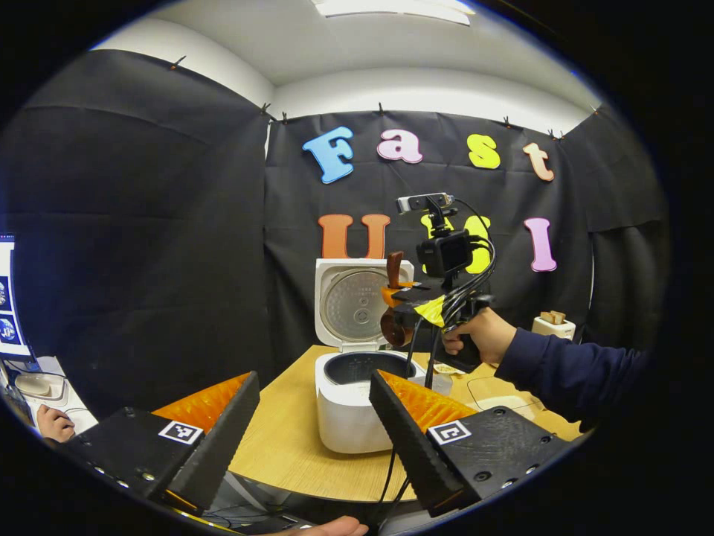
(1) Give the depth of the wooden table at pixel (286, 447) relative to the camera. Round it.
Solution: 32 centimeters
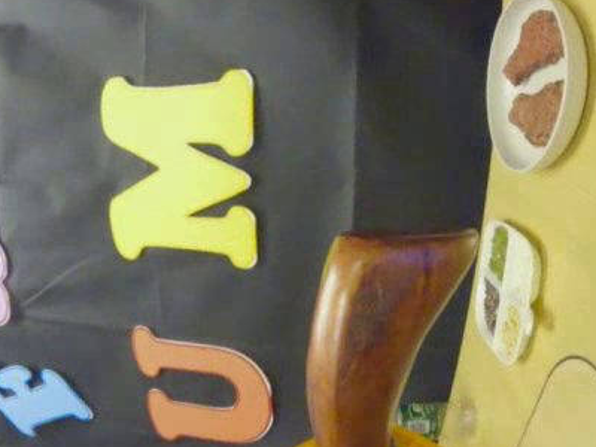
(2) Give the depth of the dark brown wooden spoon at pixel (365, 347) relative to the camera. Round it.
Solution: 8 centimeters
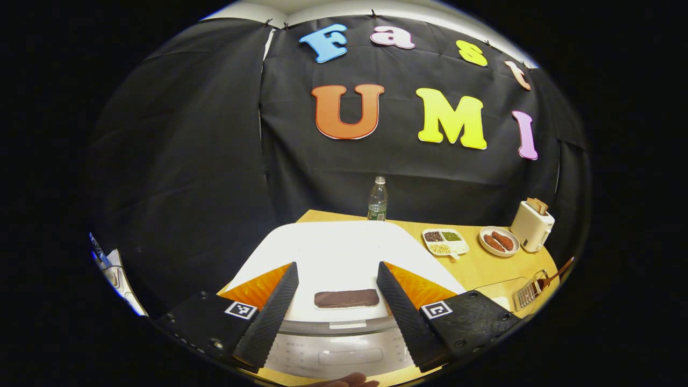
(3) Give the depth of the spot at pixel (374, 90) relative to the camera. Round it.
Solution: 62 centimeters
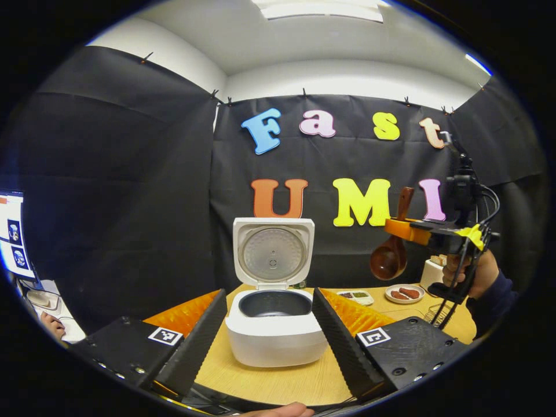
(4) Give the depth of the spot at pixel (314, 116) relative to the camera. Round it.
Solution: 107 centimeters
